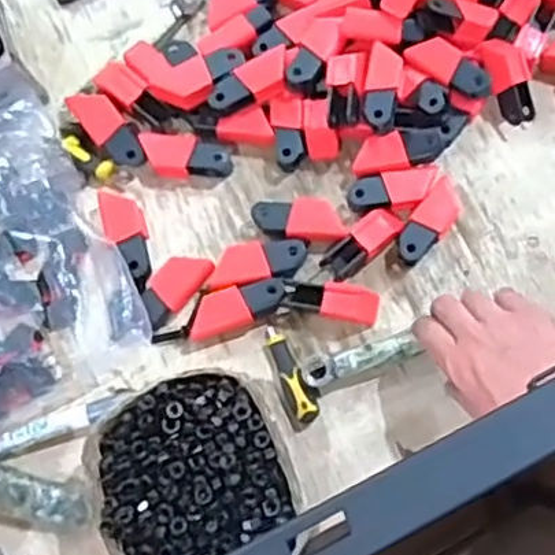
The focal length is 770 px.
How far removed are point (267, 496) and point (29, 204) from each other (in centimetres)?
32.0

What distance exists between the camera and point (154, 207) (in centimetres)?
73.1

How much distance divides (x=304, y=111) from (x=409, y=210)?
0.437 feet

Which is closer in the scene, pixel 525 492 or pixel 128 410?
pixel 128 410

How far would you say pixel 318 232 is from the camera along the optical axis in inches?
27.12

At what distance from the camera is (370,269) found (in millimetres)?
697

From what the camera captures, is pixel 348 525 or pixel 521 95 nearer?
pixel 348 525

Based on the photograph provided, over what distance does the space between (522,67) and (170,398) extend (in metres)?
0.423

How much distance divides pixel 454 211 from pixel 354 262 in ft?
0.332

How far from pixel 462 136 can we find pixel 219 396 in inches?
12.87

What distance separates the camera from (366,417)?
667mm

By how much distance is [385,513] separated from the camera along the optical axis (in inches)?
14.32

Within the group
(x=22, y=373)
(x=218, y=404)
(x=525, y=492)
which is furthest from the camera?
(x=525, y=492)

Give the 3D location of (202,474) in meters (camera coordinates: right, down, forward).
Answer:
(-0.051, 0.142, 0.599)

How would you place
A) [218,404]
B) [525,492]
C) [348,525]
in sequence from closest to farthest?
[348,525] → [218,404] → [525,492]

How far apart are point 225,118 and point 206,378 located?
0.241 m

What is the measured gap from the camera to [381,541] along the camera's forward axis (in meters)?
0.361

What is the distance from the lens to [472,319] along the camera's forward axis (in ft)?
1.926

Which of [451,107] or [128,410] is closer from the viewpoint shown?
[128,410]

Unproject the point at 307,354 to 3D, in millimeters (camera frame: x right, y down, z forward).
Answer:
(29, 65, 685)

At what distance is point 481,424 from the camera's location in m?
0.365

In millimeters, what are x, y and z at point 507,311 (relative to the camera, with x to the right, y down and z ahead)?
(177, 26, 579)

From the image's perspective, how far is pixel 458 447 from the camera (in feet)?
1.196
